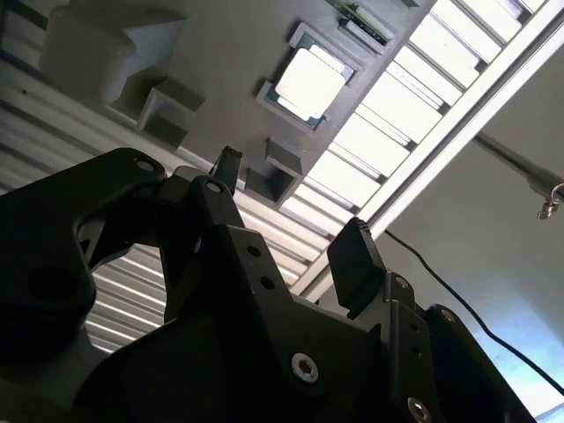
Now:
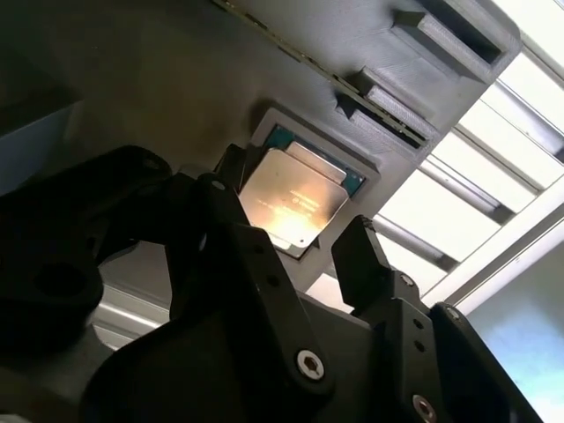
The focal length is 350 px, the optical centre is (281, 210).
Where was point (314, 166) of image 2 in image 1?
[325, 61]
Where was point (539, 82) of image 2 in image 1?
[457, 15]
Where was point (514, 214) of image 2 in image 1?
[450, 107]
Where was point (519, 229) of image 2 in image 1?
[453, 118]
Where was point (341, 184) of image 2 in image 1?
[341, 73]
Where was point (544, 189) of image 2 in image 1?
[467, 88]
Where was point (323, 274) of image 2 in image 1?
[328, 150]
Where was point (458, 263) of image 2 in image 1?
[416, 144]
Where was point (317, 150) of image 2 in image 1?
[327, 50]
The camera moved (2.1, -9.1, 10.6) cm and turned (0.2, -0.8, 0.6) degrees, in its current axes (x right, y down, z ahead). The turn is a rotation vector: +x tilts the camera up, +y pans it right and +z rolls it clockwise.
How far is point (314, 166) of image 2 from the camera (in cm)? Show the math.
Same point in image 1: (325, 61)
Lens distortion: small
With the camera's turn undone = (325, 61) rotated by (-0.2, 0.8, -0.6) degrees = (328, 62)
Parallax in y = 62 − 166 = -104 px
Pixels from centre = 62 − 210 = -148 px
Depth = (focal length × move down − pixels from centre × move ahead) / parallax = (350 × (-9.1) − (-148) × 10.6) / (-104) = (-3185 − (-1568.8)) / (-104) = -1616.2 / (-104) = 15.5 cm
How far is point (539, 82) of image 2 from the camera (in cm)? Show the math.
Same point in image 1: (457, 15)
Lens distortion: small
With the camera's turn undone = (457, 15) rotated by (-0.2, 0.8, -0.6) degrees = (461, 13)
Parallax in x = 461 − 539 = -78 px
Pixels from centre = 461 − 281 = 180 px
Depth = (focal length × move right − pixels from centre × move ahead) / parallax = (350 × 2.1 − 180 × 10.6) / (-78) = (735 − 1908) / (-78) = -1173 / (-78) = 15.0 cm
